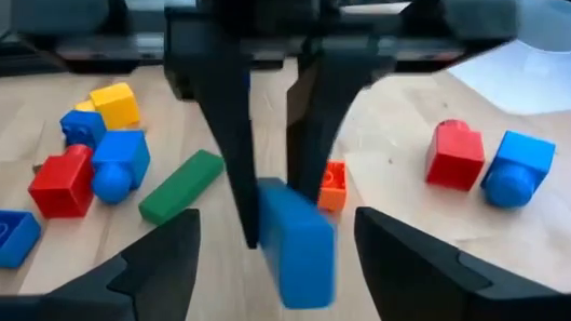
The remaining forward travel before the fingers are even with the tiny blue cube seen at <520, 164> is 12.8 centimeters.
The arm's lateral step to align the jaws with the tiny blue cube seen at <520, 164> is 18.1 centimeters right.
In the pointing direction, the distance still to close between the jaws and the yellow brick seen at <113, 98> is 24.1 centimeters.
To center on the yellow brick seen at <113, 98>, the arm must translate left.
The distance between the lens and the blue block seen at <296, 229> is 9.6 centimeters.
